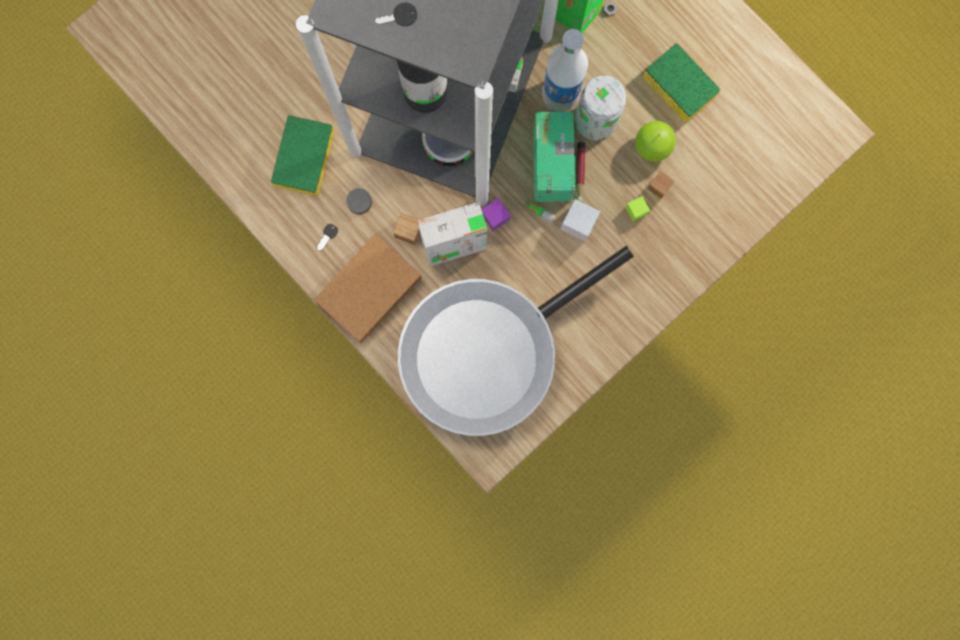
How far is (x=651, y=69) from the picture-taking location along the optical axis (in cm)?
173.0

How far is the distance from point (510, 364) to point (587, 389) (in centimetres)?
12.7

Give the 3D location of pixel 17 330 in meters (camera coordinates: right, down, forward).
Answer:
(-1.044, 0.024, 2.455)

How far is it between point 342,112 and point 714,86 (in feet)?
1.988

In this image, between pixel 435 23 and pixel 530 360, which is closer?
pixel 435 23

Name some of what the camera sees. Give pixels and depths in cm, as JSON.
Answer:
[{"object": "key", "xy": [328, 234], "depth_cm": 172.8}, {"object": "box", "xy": [554, 157], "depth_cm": 167.1}]

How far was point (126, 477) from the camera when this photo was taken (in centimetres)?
241.4

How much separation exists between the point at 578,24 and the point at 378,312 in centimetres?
55.8

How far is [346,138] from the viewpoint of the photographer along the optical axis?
163.9 centimetres

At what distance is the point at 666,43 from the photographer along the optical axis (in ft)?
5.817

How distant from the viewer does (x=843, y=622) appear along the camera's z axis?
2379mm

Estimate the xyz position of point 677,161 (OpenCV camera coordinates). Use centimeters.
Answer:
(31.7, -25.5, 174.8)

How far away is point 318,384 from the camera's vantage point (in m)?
2.442

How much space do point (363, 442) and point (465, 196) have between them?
0.865 meters

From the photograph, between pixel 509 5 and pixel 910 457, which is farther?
pixel 910 457

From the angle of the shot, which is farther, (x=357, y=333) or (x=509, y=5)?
(x=357, y=333)

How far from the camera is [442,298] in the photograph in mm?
1690

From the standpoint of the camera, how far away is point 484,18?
4.045 ft
